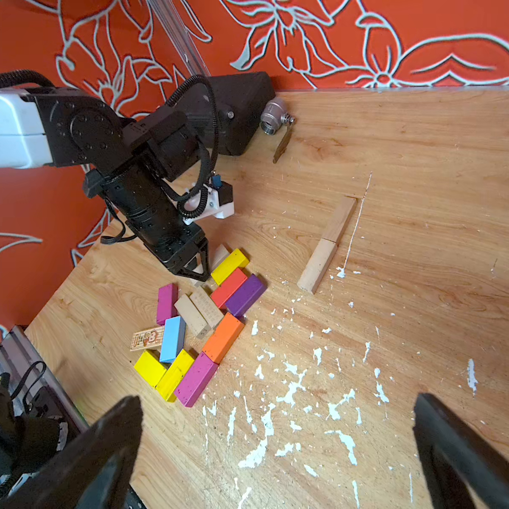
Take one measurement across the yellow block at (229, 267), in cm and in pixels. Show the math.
Real size ≈ 6.0 cm
Edges: (215, 281), (243, 254)
Size in the image = sqrt((243 - 215)^2 + (281 - 254)^2) = 39 px
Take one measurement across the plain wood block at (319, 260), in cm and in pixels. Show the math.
Real size ≈ 7.7 cm
Edges: (305, 289), (330, 241)
Size in the image = sqrt((330 - 305)^2 + (289 - 241)^2) = 54 px
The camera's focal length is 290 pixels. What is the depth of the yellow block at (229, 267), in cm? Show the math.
Depth = focal length * real size / size in the image = 290 * 6.0 / 39 = 44.6 cm
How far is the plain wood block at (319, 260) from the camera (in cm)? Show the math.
Depth = focal length * real size / size in the image = 290 * 7.7 / 54 = 41.4 cm
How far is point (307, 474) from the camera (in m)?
0.298
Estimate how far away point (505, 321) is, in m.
0.301
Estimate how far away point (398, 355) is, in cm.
32.1
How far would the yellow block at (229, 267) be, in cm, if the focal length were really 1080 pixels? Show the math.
Depth = focal length * real size / size in the image = 1080 * 6.0 / 39 = 166.2 cm
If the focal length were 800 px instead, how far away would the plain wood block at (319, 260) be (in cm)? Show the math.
Depth = focal length * real size / size in the image = 800 * 7.7 / 54 = 114.1 cm
